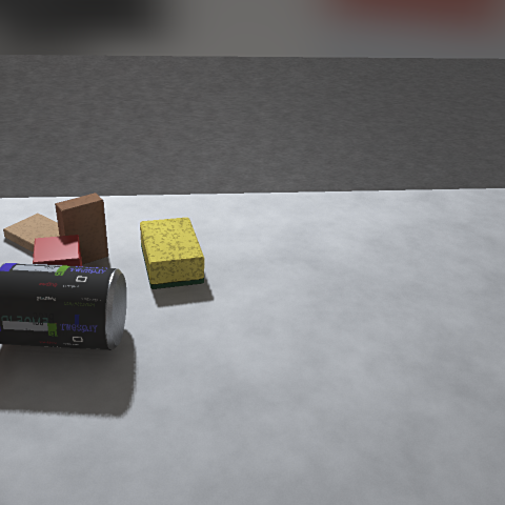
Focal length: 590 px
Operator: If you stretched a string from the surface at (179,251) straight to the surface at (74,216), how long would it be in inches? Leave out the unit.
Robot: 4.6
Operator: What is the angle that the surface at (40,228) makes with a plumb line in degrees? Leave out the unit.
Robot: 90
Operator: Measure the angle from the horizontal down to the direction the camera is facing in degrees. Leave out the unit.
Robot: 33
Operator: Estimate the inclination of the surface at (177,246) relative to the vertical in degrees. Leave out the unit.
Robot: 90
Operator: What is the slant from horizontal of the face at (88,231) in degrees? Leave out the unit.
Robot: 90
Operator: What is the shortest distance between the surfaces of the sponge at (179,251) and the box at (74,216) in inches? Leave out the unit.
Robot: 1.5
